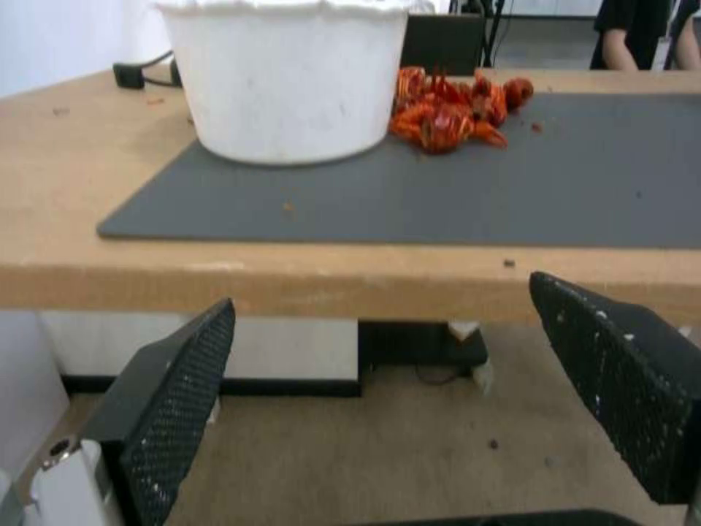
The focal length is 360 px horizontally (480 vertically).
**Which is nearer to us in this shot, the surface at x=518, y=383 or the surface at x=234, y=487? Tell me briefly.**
The surface at x=234, y=487, I think.

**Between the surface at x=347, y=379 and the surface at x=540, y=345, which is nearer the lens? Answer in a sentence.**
The closer one is the surface at x=347, y=379.

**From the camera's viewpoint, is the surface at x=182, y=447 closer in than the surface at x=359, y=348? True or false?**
true

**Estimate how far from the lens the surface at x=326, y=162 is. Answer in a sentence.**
It's about 11 inches away.

